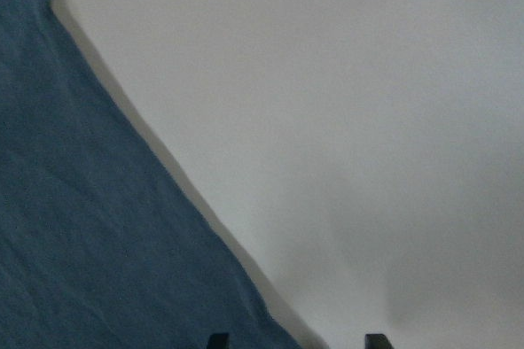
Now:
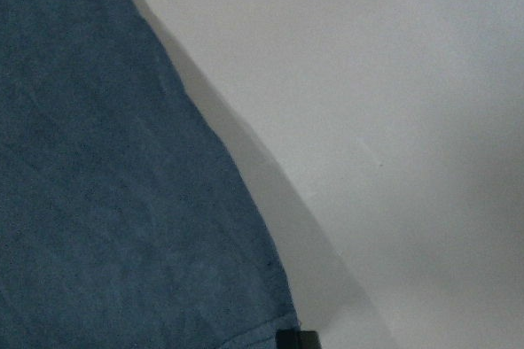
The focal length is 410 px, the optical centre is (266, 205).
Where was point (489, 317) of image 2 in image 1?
out of view
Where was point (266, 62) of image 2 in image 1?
[356, 272]
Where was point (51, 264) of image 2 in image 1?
out of view
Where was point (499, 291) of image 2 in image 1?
out of view
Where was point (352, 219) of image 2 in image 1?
out of view
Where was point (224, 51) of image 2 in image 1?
[307, 262]
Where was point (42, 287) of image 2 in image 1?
out of view
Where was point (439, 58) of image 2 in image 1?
out of view
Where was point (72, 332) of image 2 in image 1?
out of view
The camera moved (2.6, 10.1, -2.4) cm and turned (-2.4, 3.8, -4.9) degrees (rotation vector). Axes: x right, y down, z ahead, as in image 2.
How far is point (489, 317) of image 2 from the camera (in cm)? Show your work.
Same point in image 1: out of view, so can't triangulate
Depth by eye ≈ 20.3 cm
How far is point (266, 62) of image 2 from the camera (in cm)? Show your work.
Same point in image 1: (356, 272)
Lens distortion: small
With the camera's turn undone = (356, 272) rotated by (2.4, -3.8, 4.9) degrees = (322, 260)
Parallax in y = 260 - 62 = 198 px
Pixels from centre = 260 - 205 = 55 px
Depth = (focal length * move down - pixels from centre * move ahead) / parallax = (410 * 10.1 - 55 * (-2.4)) / 198 = (4141 - (-132)) / 198 = 4273 / 198 = 21.6 cm
